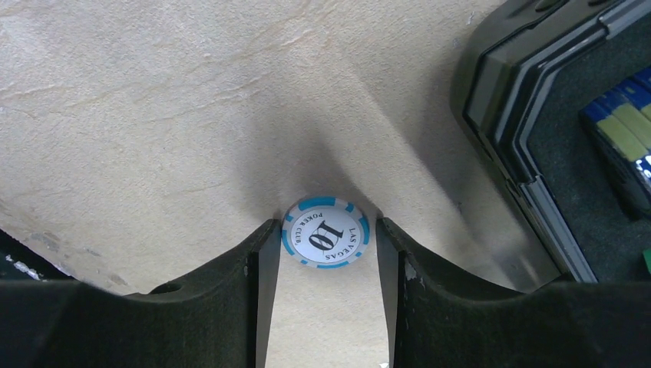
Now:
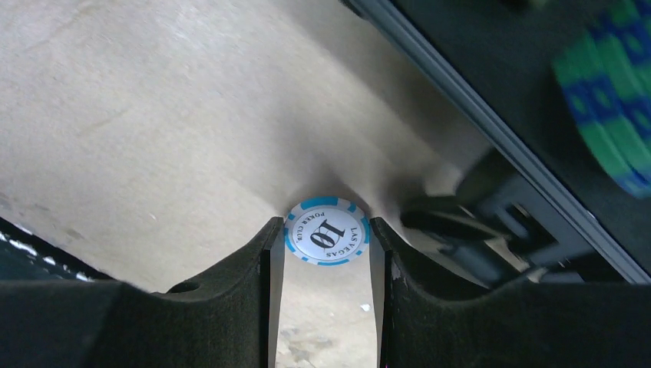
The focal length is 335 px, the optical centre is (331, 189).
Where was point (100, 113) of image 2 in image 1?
[196, 183]
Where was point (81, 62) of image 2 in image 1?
[197, 139]
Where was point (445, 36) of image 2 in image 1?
[585, 229]
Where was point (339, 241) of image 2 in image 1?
moved
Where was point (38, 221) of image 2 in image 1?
[82, 264]
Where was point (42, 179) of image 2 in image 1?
[107, 228]
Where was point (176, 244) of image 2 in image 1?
hidden
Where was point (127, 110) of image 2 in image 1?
[225, 184]
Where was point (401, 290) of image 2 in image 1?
on the gripper
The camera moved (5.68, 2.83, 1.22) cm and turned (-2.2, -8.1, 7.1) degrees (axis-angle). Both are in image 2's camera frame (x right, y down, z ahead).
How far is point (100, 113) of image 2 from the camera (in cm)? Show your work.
In image 1: (196, 183)
Lens distortion: small
With the camera's turn undone = (196, 183) rotated by (2.2, 8.1, -7.1) degrees = (248, 184)
Shift in x = 248 - 100 = 148 px
Pixels from centre = 248 - 331 = -83 px
Depth = (focal length × move right - pixels from centre × move ahead) / shift = (335 × 5.68 - (-83) × 1.22) / 148 = (1902.8 - (-101.26)) / 148 = 2004.06 / 148 = 13.5 cm
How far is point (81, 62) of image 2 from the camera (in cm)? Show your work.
In image 1: (197, 139)
Lens distortion: small
With the camera's turn undone = (197, 139) rotated by (2.2, 8.1, -7.1) degrees = (243, 142)
Shift in x = 243 - 81 = 162 px
Pixels from centre = 243 - 331 = -88 px
Depth = (focal length × move right - pixels from centre × move ahead) / shift = (335 × 5.68 - (-88) × 1.22) / 162 = (1902.8 - (-107.36)) / 162 = 2010.16 / 162 = 12.4 cm
